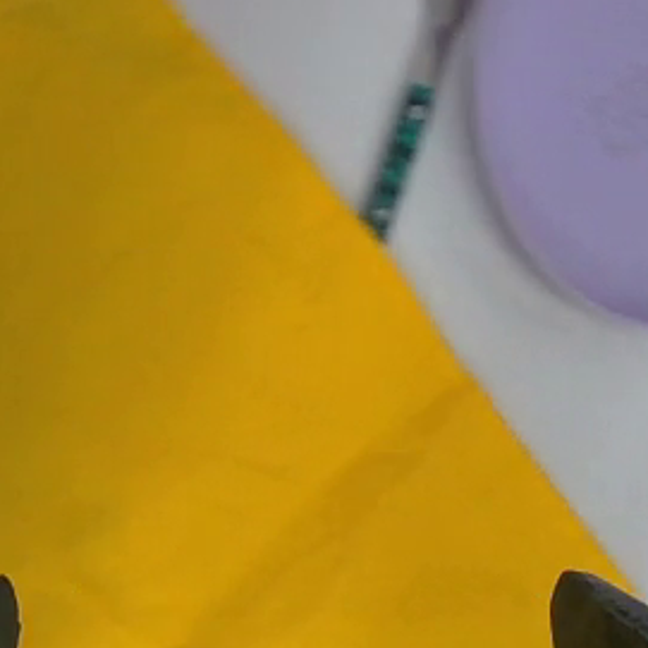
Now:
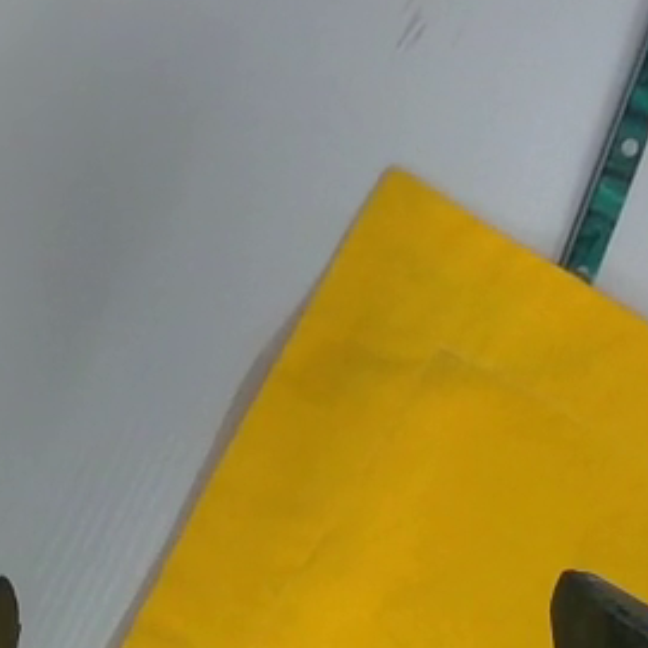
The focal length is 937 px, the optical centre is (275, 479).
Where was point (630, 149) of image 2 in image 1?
[381, 213]
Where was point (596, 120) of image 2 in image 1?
[355, 189]
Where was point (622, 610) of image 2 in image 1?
on the gripper
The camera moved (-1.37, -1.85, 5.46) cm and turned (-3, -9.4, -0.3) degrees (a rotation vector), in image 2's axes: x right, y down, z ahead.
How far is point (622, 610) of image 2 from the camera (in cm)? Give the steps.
In image 1: it moves with the camera, so can't triangulate
Depth ~ 12.3 cm
